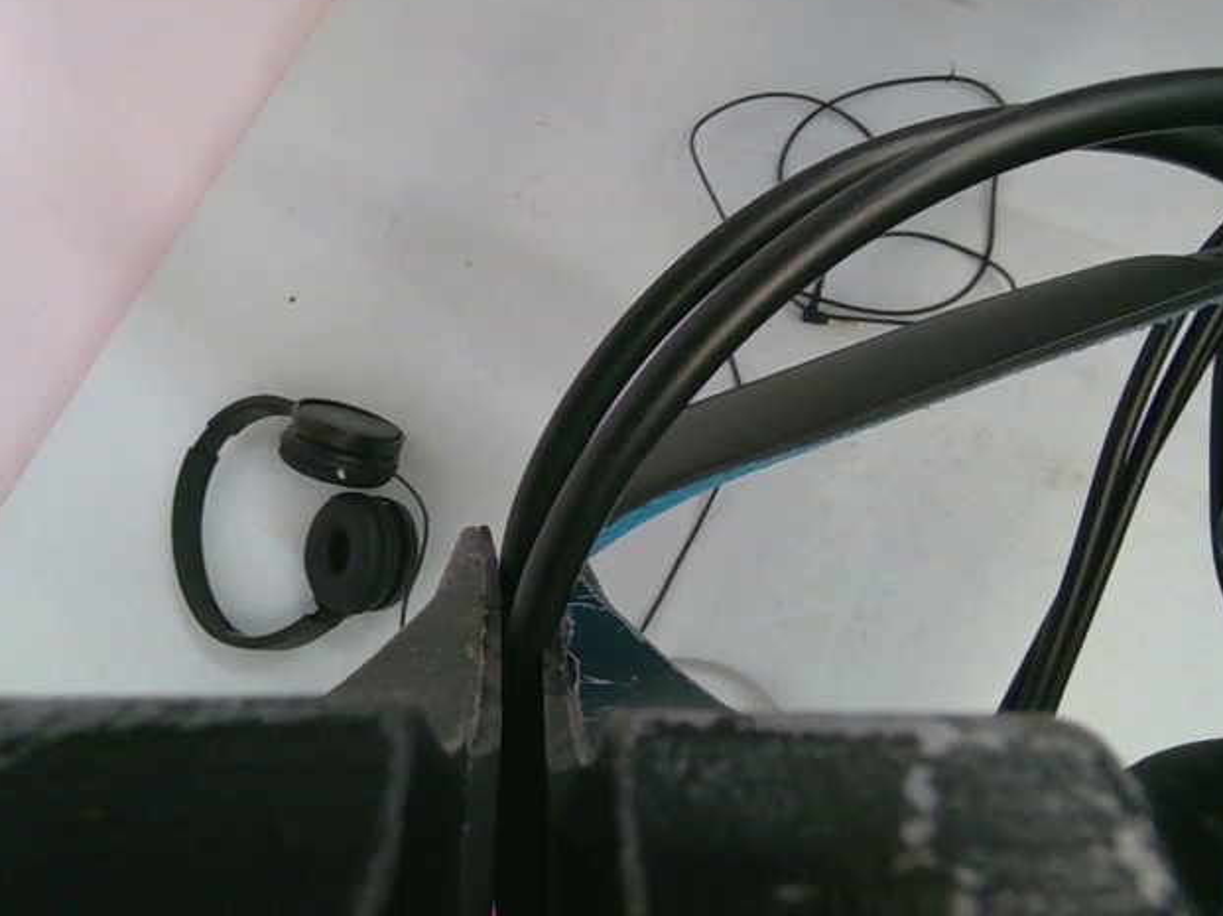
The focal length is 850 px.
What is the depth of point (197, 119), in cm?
62.1
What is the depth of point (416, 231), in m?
0.565
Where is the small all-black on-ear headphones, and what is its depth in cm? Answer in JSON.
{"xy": [341, 442], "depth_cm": 46.8}
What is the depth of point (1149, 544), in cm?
37.2
